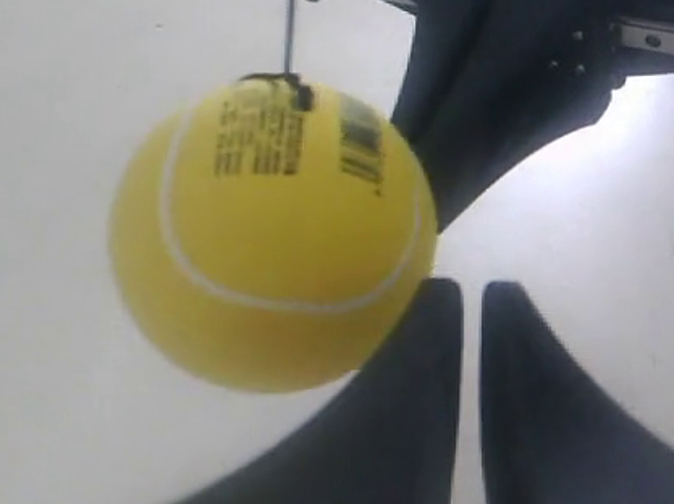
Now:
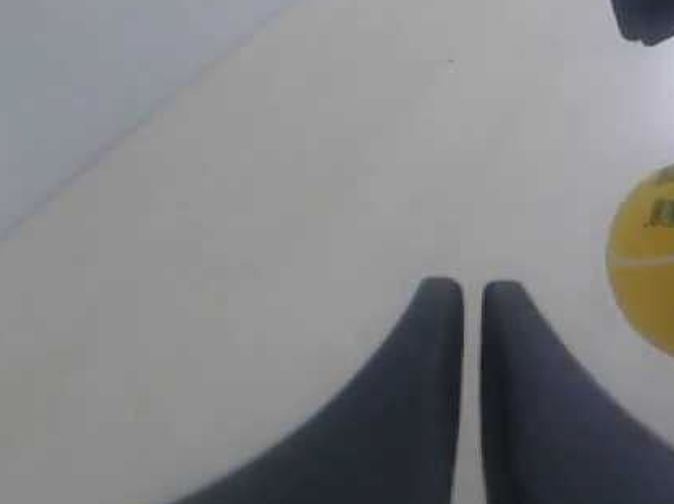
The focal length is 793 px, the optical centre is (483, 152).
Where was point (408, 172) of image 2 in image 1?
[86, 146]
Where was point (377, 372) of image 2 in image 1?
on the gripper
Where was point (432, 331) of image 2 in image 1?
on the gripper
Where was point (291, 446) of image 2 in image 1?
on the gripper
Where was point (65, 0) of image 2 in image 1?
out of view
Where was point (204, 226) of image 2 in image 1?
out of view
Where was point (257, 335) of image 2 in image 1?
out of view
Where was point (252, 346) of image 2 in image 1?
out of view
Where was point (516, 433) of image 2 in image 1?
on the gripper
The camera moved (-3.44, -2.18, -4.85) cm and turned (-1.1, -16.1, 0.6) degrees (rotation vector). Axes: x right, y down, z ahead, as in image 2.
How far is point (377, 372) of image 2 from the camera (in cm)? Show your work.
Match in image 1: it moves with the camera, so can't triangulate
Depth by eye ≈ 8.7 cm
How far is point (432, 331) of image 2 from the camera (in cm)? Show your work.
Match in image 1: it moves with the camera, so can't triangulate
Depth by eye ≈ 9.7 cm
